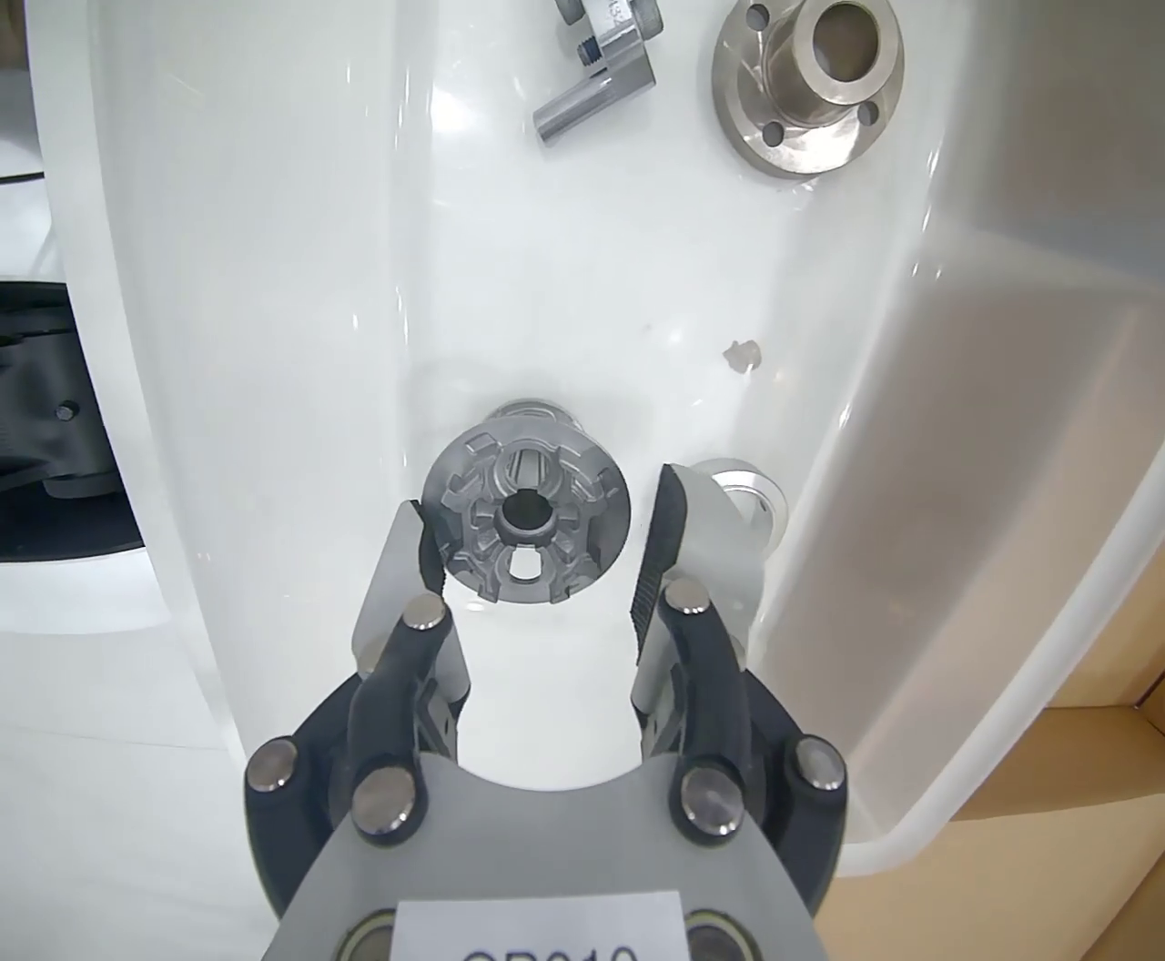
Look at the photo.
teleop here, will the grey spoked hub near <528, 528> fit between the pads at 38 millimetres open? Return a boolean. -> false
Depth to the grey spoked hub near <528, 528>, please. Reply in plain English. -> The grey spoked hub near <528, 528> sits 116 millimetres from the camera.
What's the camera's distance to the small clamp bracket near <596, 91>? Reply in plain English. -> The small clamp bracket near <596, 91> has a depth from the camera of 116 millimetres.
